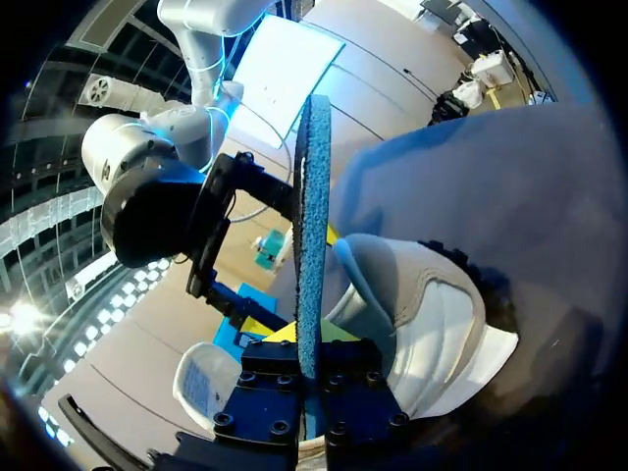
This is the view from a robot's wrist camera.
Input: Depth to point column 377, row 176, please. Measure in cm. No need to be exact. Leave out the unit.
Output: 46
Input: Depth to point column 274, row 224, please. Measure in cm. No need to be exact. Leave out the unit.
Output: 235
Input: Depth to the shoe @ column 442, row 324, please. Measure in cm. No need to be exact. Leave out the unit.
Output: 7
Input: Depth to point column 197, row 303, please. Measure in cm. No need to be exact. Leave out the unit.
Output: 216
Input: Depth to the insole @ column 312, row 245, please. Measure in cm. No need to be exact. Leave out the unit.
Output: 6
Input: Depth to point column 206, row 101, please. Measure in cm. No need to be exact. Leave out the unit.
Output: 43
